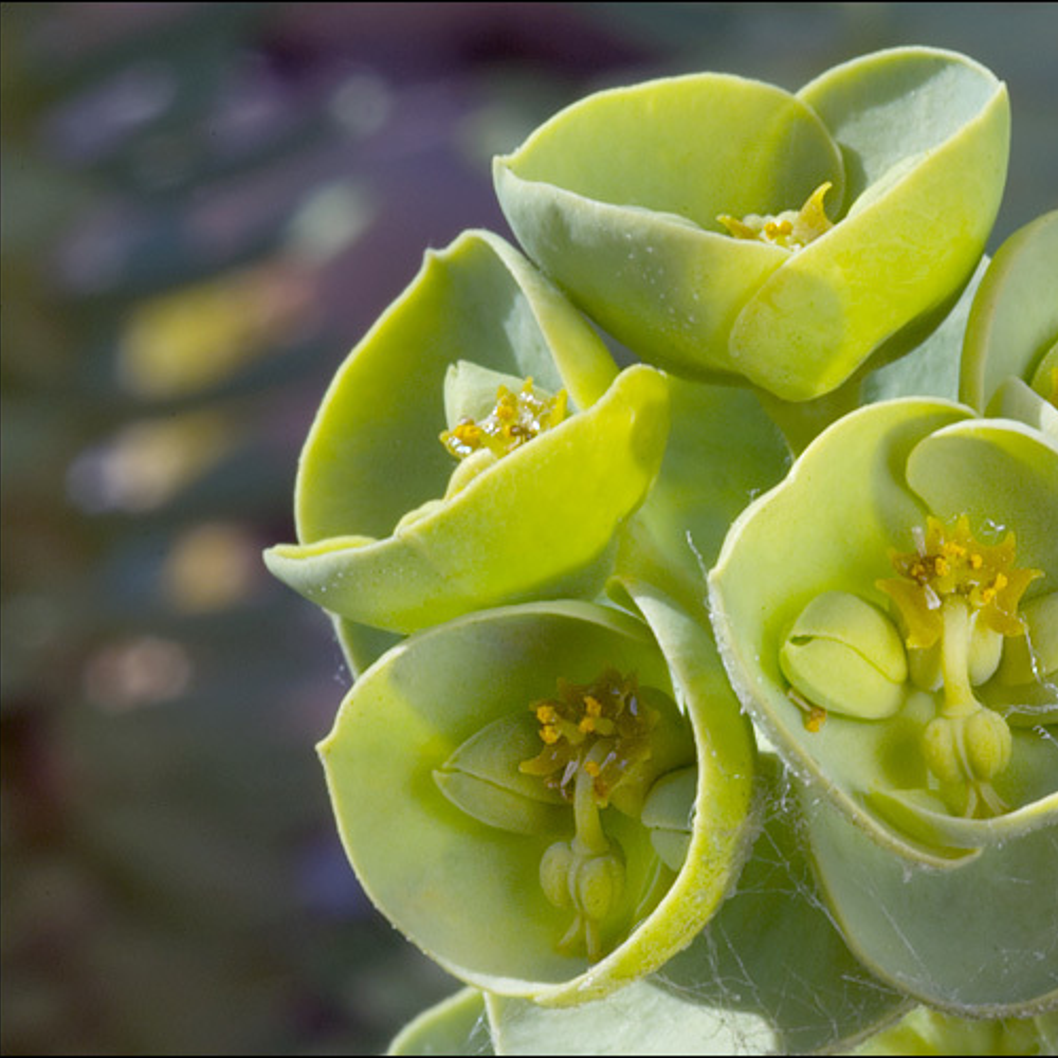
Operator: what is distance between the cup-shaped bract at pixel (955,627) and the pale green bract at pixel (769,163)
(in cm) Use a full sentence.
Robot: The straight-line distance between the cup-shaped bract at pixel (955,627) and the pale green bract at pixel (769,163) is 1.5 cm.
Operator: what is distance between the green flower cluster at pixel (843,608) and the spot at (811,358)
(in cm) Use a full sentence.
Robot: The straight-line distance between the green flower cluster at pixel (843,608) and the spot at (811,358) is 0.7 cm.
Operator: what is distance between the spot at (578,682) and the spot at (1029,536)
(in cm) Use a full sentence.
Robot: The straight-line distance between the spot at (578,682) and the spot at (1029,536) is 1.3 cm.
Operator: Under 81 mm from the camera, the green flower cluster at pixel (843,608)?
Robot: Yes
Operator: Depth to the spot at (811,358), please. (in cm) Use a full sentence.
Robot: Looking through the camera, the spot at (811,358) is about 6.6 cm away.
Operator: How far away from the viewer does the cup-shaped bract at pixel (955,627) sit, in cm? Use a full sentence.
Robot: In this image, the depth of the cup-shaped bract at pixel (955,627) is roughly 6.4 cm.
